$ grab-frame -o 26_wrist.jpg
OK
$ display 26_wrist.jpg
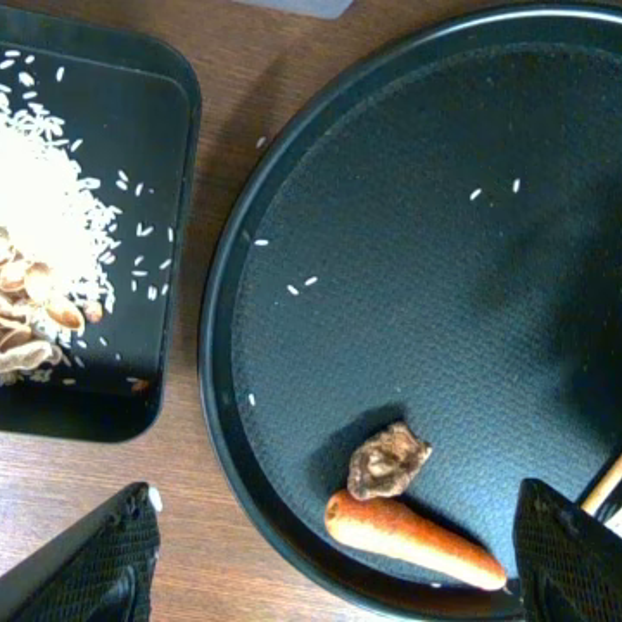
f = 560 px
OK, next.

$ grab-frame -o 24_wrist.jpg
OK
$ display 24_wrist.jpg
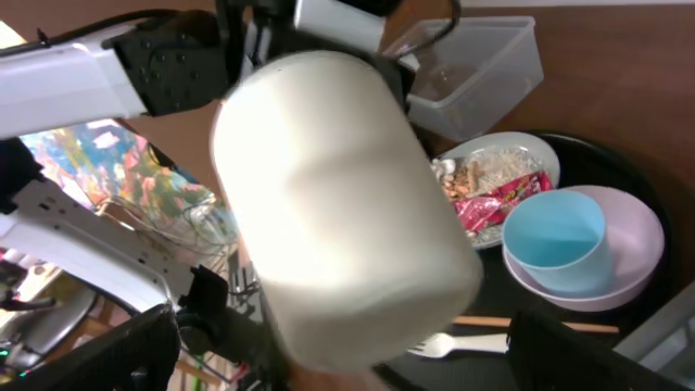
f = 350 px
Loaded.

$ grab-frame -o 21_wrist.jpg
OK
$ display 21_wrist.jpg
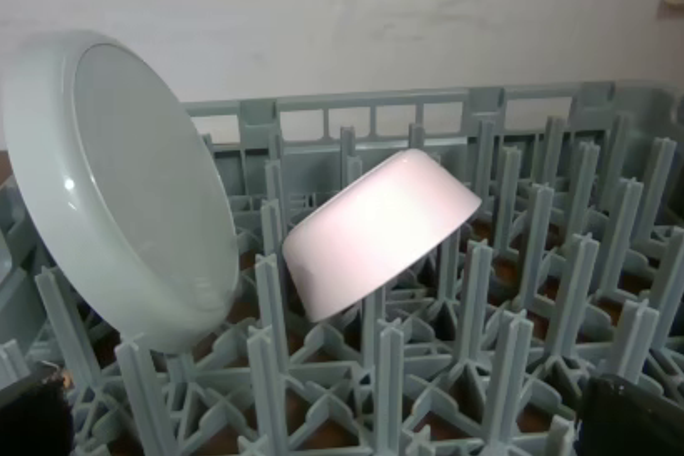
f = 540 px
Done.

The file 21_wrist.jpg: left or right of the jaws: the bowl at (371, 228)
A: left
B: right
B: right

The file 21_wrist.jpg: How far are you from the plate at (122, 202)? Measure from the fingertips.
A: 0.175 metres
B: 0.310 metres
A: 0.175 metres

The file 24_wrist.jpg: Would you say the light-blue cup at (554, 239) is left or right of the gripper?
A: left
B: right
B: right

